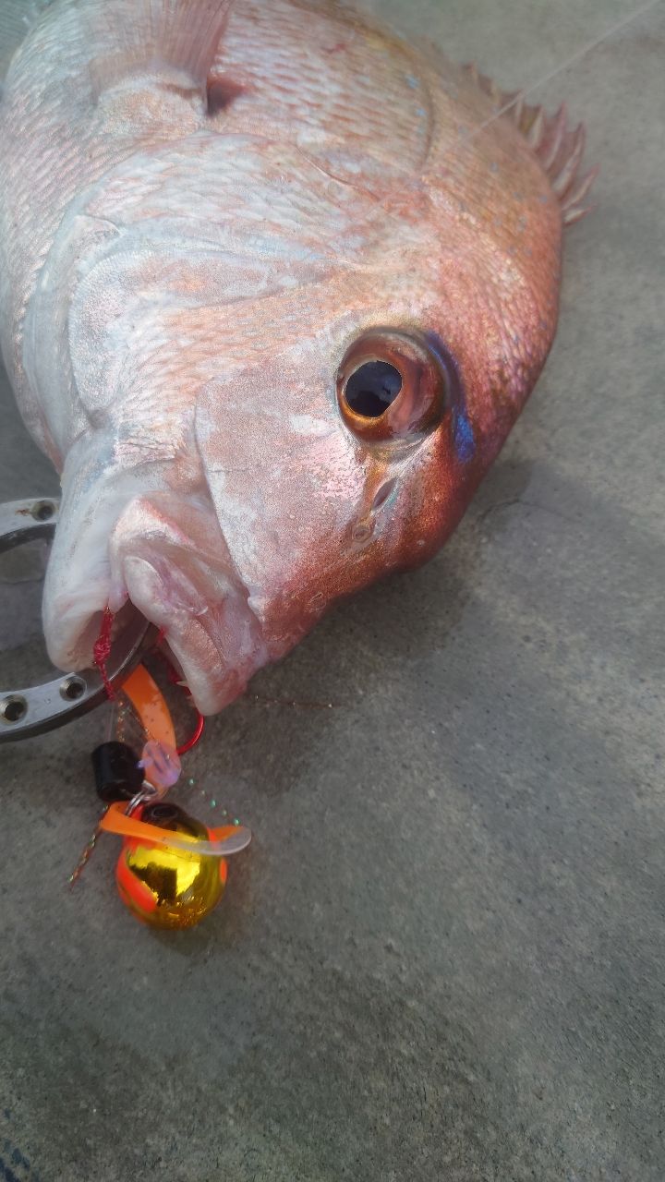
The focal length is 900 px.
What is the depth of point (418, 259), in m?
0.219
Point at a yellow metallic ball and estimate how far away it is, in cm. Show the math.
Location: (169, 874)
Opposite edges: (156, 804), (179, 927)
Size in pixels = √((179 − 156)² + (927 − 804)²) = 125 px
Real size ≈ 2.8 cm
Depth = focal length × real size / size in pixels = 900 × 2.8 / 125 = 20.2 cm
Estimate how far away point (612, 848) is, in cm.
23.1
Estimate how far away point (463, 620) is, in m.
0.265
